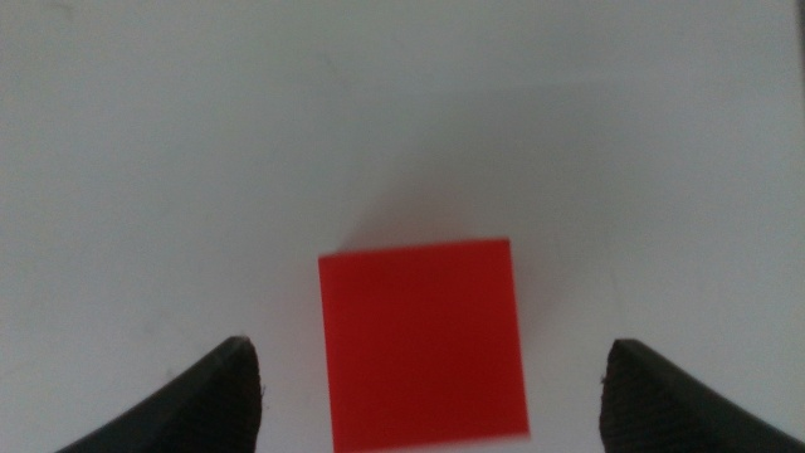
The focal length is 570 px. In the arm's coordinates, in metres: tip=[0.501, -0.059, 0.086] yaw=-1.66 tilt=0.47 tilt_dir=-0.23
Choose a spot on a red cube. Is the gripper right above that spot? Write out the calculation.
Red cube: pixel (423, 340)
Where the gripper would land: (420, 371)
Error right in the image ≈ 0.001 m
Error up in the image ≈ 0.008 m
Image right, in the arm's axes = (cos(yaw), sin(yaw)) = (cos(-1.66), sin(-1.66)) = (-0.089, -0.996)
Image up, in the arm's axes = (-sin(yaw), cos(yaw)) = (0.996, -0.089)
Move = error right × image right + error up × image up = 0.001 × (-0.089, -0.996) + 0.008 × (0.996, -0.089) = (0.008, -0.002) m
Target = tip + move = (0.501, -0.059) + (0.008, -0.002) = (0.509, -0.061) m
Distance to move = √(0.008² + (-0.002)²) = 0.008 m
Lined up (within 0.02 m)? 0.008 < 0.02, so yes
